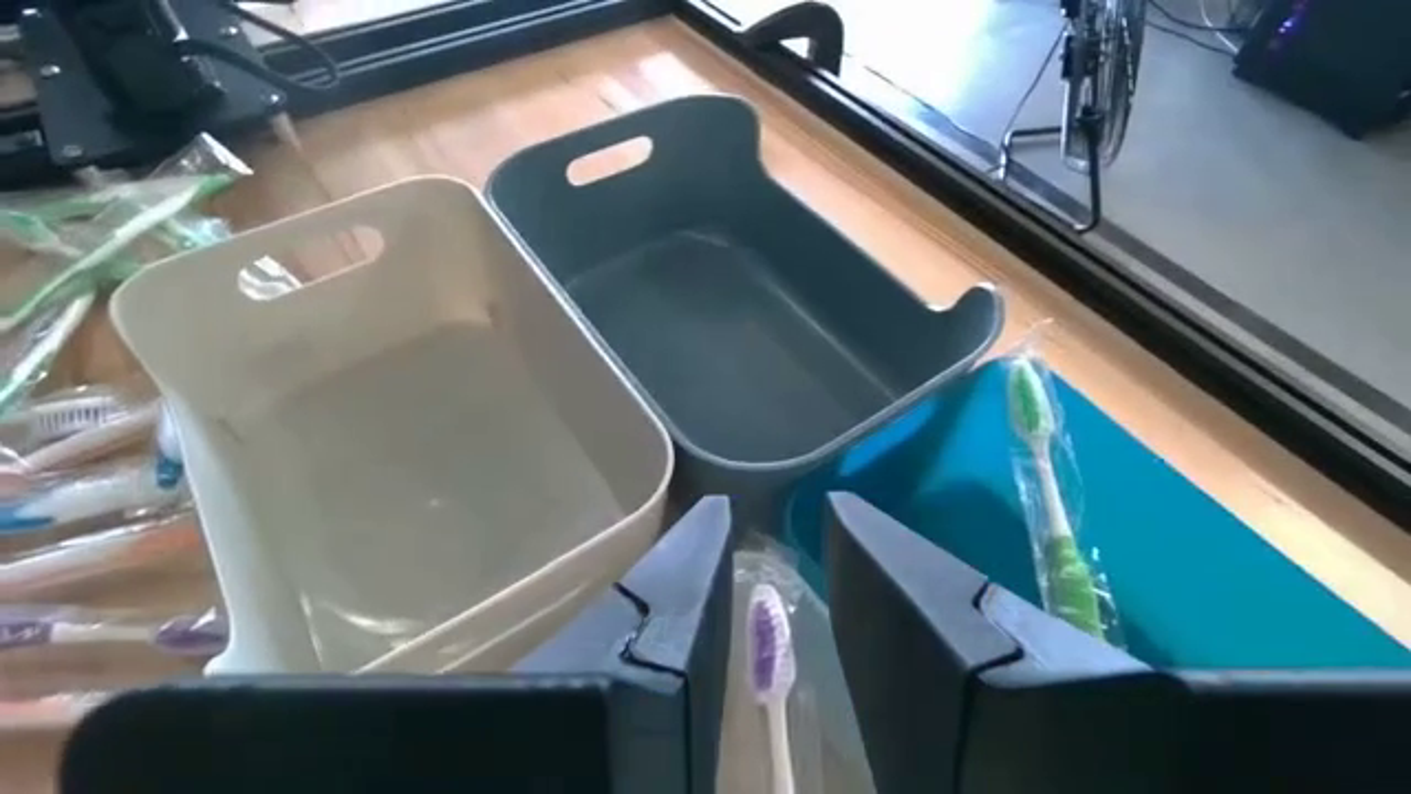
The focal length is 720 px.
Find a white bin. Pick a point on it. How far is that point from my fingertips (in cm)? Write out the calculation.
Where the fingertips would meet: pixel (788, 518), depth ≈ 10.9 cm
White bin: pixel (428, 448), depth ≈ 30.9 cm
Ahead = object depth − fingertip depth = 30.9 − 10.9 = 20.0 cm
Right of the fingertips ≈ -13.7 cm
Down from the fingertips ≈ 0.4 cm
Distance = √(ahead² + right² + down²) = √(20.0² + (-13.7)² + 0.4²) = 24.2 cm
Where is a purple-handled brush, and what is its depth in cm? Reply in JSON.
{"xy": [772, 640], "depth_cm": 19.9}
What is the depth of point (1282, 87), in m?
2.173
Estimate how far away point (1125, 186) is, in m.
1.872
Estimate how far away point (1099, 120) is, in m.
1.554
